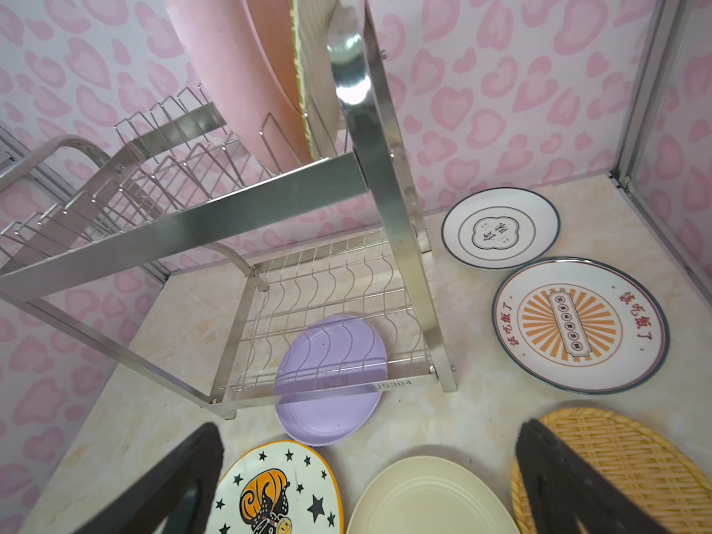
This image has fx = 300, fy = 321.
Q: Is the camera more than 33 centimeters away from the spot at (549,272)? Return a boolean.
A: true
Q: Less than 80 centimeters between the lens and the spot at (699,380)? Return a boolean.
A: true
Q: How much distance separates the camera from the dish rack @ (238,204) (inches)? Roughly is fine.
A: 8 inches
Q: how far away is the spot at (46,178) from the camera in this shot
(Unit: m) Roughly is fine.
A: 0.71 meters
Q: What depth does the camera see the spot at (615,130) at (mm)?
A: 527 millimeters
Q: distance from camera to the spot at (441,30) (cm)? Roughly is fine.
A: 46 centimeters
